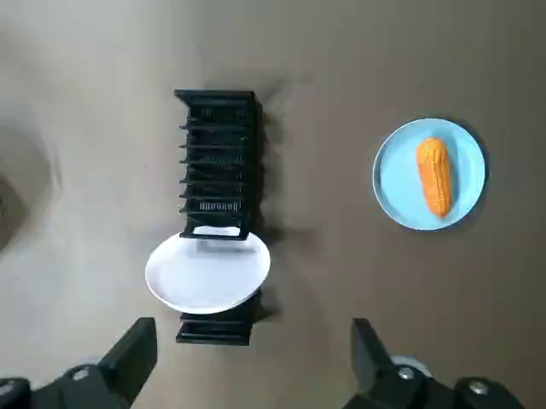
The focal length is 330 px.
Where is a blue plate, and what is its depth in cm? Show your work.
Position in the image: (397, 182)
Endpoints: (373, 174), (485, 174)
Size in the image = 485 - 373 = 112 px
Real size: about 18.5 cm
Distance from the camera = focal length * real size / size in the image = 330 * 18.5 / 112 = 54.5 cm
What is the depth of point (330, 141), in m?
0.56
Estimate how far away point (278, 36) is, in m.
0.54
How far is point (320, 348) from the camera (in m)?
0.60
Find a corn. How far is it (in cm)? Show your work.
Position in the image: (432, 159)
Endpoints: (430, 138), (440, 216)
Size in the image = sqrt((440 - 430)^2 + (216 - 138)^2) = 79 px
Real size: about 13.1 cm
Distance from the camera = focal length * real size / size in the image = 330 * 13.1 / 79 = 54.7 cm
